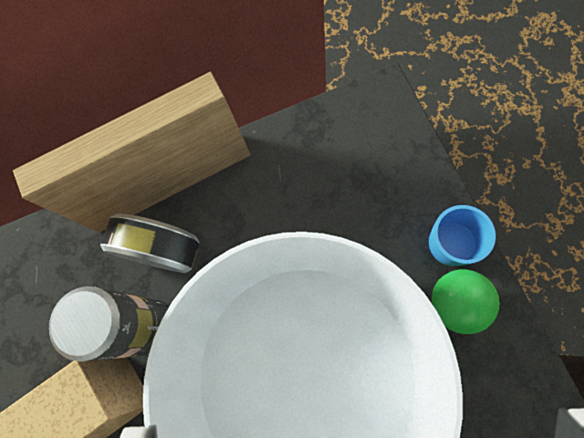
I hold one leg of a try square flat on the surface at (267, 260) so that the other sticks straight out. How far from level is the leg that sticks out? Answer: 10°
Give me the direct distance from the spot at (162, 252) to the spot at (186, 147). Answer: 9.7 centimetres
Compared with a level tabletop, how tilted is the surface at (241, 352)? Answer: 0°
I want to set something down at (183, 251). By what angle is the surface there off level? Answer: 68°
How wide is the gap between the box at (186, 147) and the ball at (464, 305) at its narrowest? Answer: 22.9 centimetres
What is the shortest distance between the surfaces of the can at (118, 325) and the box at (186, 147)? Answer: 9.1 centimetres
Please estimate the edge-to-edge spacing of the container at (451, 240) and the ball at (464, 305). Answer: 0.5 centimetres
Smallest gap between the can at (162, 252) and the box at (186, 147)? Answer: 1.6 centimetres
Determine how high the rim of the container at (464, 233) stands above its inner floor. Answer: 3.9 centimetres
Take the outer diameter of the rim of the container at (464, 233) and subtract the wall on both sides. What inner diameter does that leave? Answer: 4.7 centimetres
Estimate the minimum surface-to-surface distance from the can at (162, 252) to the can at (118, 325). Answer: 3.2 centimetres
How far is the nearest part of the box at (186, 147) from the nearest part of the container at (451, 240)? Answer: 20.0 centimetres
